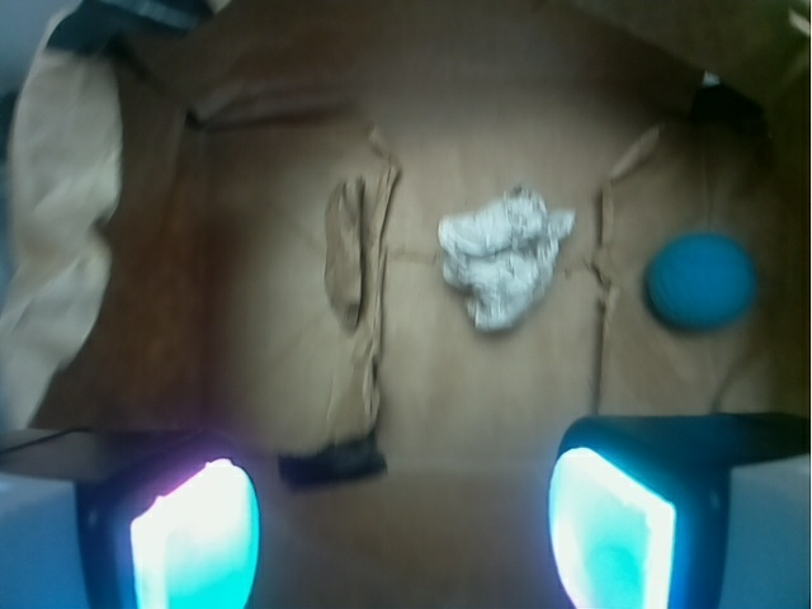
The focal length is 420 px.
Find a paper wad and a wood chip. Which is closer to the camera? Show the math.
Paper wad: pixel (505, 253), depth ≈ 15.3 cm
Wood chip: pixel (347, 250), depth ≈ 17.3 cm
Depths: 15.3 < 17.3
Answer: paper wad
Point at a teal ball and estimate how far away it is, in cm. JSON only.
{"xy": [700, 279], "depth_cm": 15.5}
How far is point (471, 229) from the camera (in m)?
0.149
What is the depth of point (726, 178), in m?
0.175
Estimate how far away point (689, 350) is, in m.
0.182
